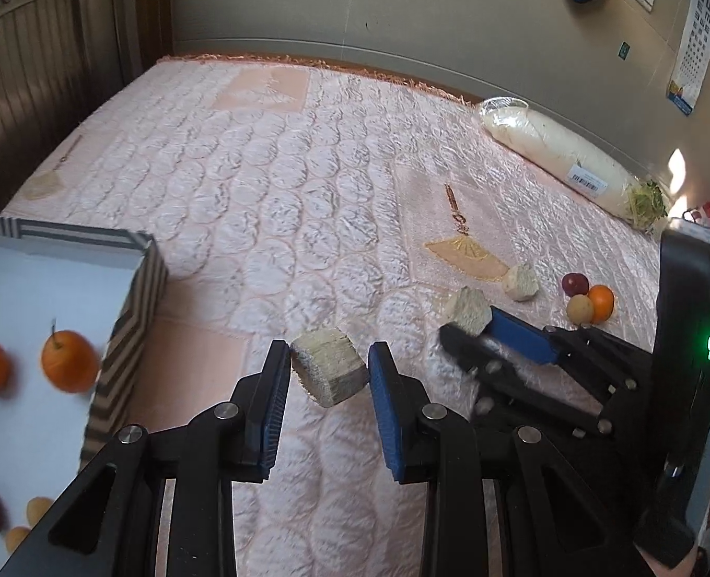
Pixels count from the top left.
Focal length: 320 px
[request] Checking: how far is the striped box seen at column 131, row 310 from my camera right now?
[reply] 12.4 cm
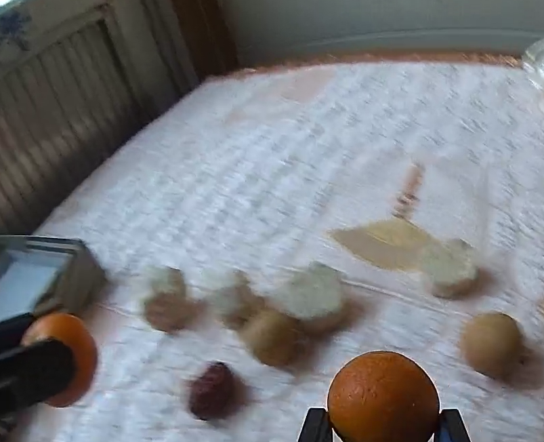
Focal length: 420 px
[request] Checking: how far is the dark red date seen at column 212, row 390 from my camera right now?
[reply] 17.3 cm
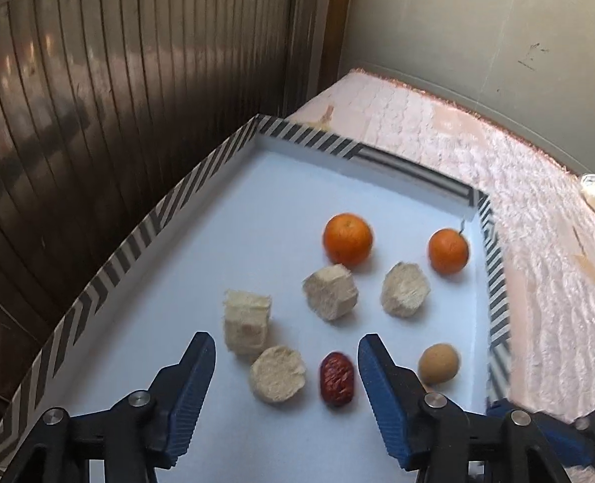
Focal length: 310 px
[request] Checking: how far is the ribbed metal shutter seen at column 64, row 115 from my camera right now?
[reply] 18.5 cm
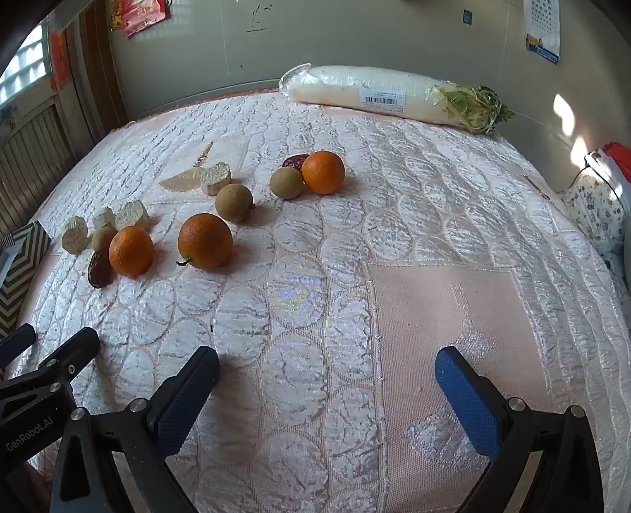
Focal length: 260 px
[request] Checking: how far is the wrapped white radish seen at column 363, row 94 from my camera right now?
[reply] 28.6 cm
